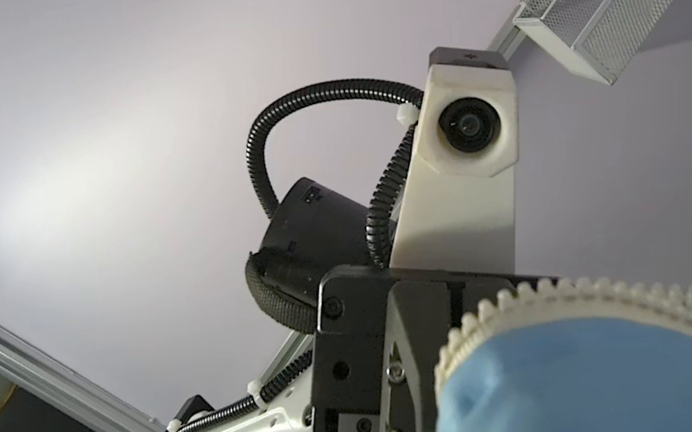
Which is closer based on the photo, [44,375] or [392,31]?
[392,31]

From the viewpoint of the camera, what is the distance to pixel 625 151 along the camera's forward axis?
0.647m

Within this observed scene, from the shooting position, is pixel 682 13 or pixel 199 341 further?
pixel 199 341

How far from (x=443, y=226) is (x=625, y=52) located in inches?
16.72

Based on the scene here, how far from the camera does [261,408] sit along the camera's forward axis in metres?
0.309

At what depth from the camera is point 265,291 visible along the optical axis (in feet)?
0.885

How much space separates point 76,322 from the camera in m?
0.827

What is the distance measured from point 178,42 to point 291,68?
0.142 m

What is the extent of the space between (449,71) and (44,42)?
70.5 centimetres

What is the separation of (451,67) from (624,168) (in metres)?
0.580

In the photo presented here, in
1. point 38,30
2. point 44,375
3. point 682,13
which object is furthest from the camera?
point 44,375

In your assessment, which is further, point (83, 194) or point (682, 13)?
point (83, 194)

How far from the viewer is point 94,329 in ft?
2.709

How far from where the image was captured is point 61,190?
78.2 cm

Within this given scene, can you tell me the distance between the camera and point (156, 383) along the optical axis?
32.75 inches

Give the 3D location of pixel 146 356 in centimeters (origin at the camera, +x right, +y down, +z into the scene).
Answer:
(-25.6, 17.3, 82.4)

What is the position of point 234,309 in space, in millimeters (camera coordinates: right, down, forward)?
(-138, 113, 784)

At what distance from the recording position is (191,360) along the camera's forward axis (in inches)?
32.01

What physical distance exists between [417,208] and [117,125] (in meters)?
0.662

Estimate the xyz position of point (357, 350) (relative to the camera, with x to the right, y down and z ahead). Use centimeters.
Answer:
(0.7, 4.5, 20.3)

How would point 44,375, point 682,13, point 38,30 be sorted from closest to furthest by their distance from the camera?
1. point 682,13
2. point 38,30
3. point 44,375

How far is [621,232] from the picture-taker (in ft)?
2.200

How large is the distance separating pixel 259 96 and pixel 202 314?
0.946ft
